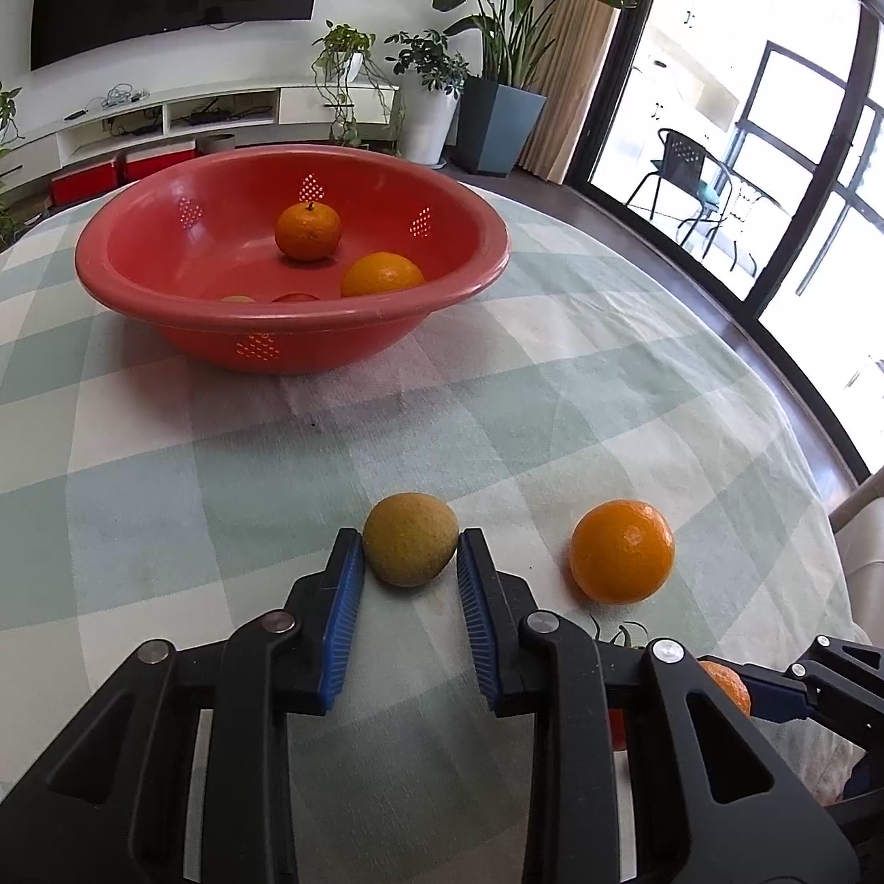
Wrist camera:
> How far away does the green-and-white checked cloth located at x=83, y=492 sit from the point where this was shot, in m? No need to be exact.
Depth: 0.12 metres.
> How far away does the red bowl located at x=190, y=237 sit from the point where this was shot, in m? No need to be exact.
Depth: 0.20 metres.
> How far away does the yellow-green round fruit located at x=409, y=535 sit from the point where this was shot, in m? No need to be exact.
Depth: 0.11 metres.
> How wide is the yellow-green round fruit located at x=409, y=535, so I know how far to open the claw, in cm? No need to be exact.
Something like 3 centimetres.
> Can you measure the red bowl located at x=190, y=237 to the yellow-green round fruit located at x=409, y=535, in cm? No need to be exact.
Approximately 21 centimetres.
